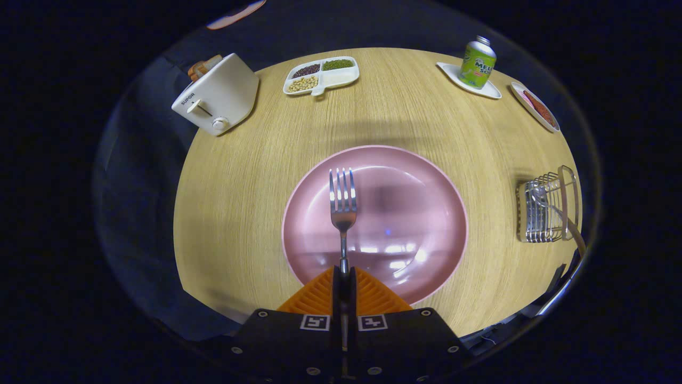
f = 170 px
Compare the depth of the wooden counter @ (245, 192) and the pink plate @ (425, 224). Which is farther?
The wooden counter
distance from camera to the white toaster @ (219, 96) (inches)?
7.0 inches
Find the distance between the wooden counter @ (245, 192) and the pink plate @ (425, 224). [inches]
10.5 inches
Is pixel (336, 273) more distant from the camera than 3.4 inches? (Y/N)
Y
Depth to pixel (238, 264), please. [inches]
9.0 inches
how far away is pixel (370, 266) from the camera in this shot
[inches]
7.3 inches
